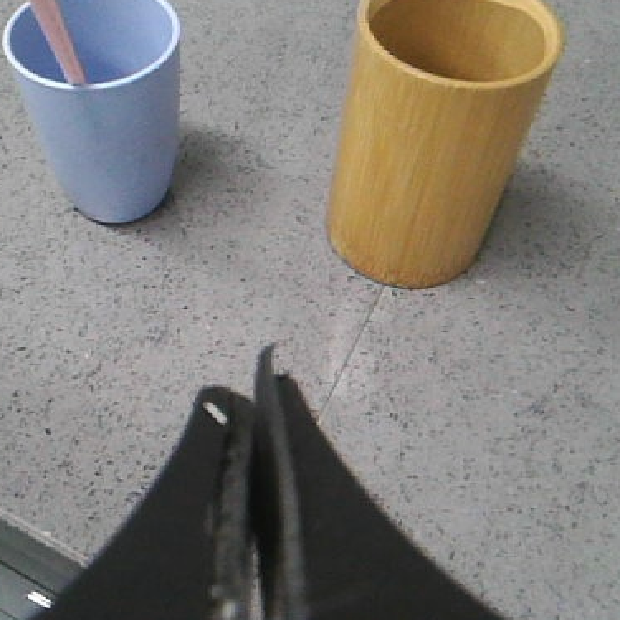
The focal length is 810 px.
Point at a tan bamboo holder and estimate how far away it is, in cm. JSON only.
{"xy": [458, 50], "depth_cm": 37.8}
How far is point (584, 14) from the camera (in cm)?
55.4
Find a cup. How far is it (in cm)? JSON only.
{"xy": [104, 129], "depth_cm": 36.1}
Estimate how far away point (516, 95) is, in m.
0.312
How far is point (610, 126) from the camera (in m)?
0.483
